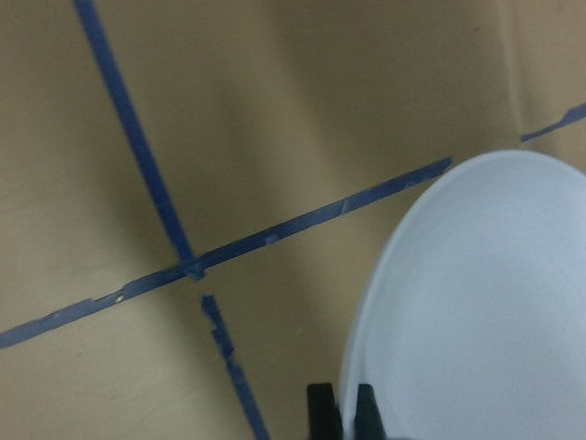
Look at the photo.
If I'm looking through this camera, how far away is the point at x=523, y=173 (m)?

0.195 m

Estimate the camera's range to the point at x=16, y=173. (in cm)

29.7 cm

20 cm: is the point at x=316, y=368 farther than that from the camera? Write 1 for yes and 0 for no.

1

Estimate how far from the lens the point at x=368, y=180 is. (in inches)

13.5 in

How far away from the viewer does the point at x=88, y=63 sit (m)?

0.291 m

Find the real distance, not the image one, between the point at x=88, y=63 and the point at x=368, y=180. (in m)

0.182 m

